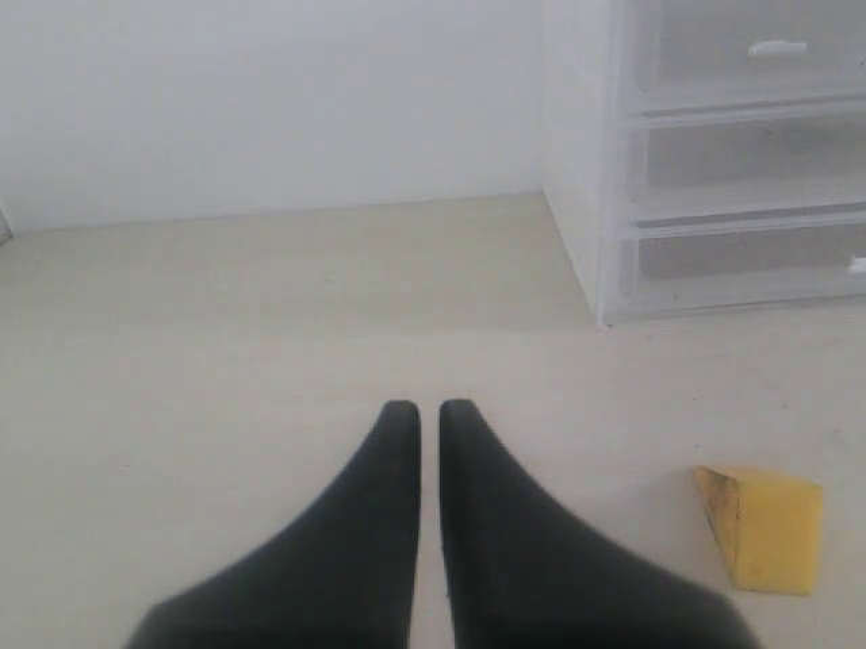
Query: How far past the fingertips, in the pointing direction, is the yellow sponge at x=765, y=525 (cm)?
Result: About 13.1 cm.
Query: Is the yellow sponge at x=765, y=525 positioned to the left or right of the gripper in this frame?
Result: The answer is right.
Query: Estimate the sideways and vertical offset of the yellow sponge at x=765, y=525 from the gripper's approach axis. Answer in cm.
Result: Move 13.9 cm right and 11.9 cm down.
